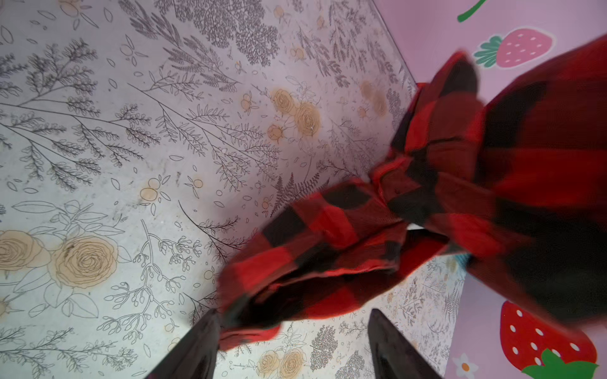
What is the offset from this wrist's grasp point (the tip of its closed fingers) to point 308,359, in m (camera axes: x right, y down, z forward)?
(0.019, 0.165, 0.210)

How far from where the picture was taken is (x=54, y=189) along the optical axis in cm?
15.7

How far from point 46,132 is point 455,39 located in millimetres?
549

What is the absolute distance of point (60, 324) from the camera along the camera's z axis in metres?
0.16

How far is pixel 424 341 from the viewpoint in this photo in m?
0.51

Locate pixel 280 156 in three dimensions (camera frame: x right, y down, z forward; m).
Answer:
(-0.020, -0.048, 0.264)

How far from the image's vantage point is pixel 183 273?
20.8 cm

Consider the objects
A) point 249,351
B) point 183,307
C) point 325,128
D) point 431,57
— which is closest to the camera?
point 183,307

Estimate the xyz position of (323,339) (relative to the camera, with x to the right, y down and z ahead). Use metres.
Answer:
(0.041, 0.199, 0.319)

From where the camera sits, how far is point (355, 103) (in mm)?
339

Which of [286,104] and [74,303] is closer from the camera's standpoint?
[74,303]

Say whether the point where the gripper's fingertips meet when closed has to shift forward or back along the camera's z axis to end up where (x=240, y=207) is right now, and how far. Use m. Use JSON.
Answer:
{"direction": "forward", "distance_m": 0.144}

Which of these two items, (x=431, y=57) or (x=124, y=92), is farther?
(x=431, y=57)

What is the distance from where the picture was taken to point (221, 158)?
224mm

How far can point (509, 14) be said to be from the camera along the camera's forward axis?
32.2 cm

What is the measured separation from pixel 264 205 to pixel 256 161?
0.05 meters

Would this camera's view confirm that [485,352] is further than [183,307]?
Yes

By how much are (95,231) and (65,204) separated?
0.03 meters

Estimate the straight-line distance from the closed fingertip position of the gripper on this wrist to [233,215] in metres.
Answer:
0.16

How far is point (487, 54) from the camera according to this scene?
0.38m

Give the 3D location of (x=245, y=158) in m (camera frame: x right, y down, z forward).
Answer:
(-0.057, -0.042, 0.238)

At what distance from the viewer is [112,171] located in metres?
0.17

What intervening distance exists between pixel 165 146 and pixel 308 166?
16.6 centimetres

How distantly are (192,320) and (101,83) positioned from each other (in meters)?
0.21

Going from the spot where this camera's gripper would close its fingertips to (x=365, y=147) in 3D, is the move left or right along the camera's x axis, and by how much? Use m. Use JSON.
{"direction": "right", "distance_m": 0.119}

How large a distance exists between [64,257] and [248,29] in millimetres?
260

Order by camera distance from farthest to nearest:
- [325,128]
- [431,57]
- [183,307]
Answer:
[431,57] > [325,128] > [183,307]
